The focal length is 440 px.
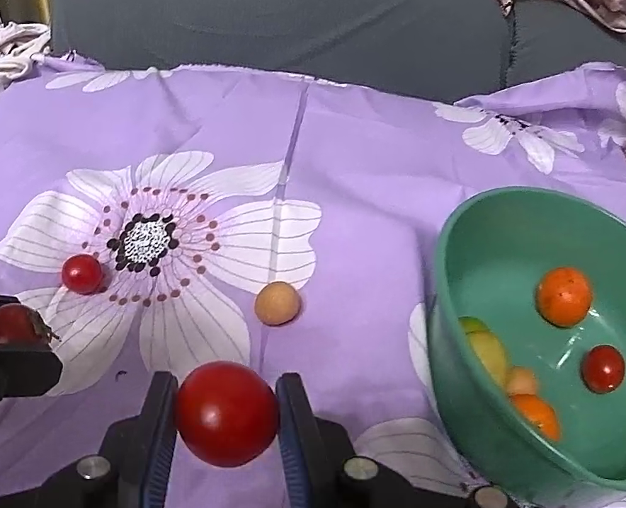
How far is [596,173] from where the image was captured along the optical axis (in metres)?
0.423

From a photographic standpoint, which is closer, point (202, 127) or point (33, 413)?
point (33, 413)

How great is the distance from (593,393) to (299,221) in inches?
9.25

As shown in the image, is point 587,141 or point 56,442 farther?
point 587,141

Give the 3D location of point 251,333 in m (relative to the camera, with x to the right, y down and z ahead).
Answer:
(-0.036, 0.047, 0.252)

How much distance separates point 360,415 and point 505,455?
0.075m

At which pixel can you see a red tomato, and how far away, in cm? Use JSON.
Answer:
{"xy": [226, 412], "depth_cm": 10.0}

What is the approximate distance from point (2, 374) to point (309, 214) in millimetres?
225

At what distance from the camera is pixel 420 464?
17.0 cm

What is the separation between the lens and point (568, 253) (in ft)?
0.913

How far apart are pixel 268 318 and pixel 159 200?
0.124 m

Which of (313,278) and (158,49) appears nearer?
(313,278)

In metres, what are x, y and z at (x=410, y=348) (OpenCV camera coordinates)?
(0.052, 0.048, 0.220)

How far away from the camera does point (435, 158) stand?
0.420 m

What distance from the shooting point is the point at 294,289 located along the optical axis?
0.844ft

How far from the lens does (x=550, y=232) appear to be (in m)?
0.277

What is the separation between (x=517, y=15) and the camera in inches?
20.59

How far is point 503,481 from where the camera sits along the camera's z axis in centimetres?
17.3
